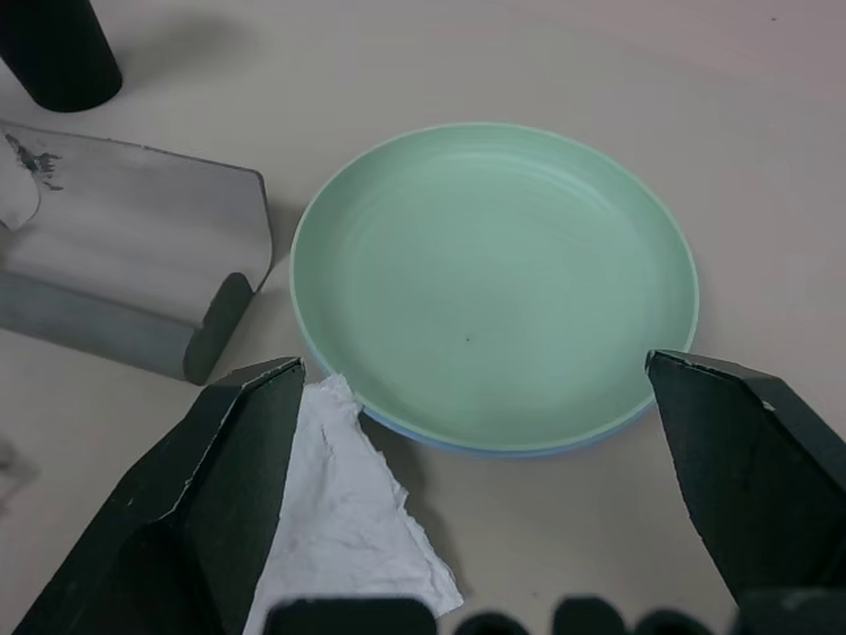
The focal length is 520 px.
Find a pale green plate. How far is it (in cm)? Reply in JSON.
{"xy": [489, 277], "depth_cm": 26.7}
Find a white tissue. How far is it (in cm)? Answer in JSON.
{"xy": [348, 541], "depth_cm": 19.3}
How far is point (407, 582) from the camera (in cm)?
18.5
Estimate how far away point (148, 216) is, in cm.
27.7
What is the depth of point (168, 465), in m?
0.06
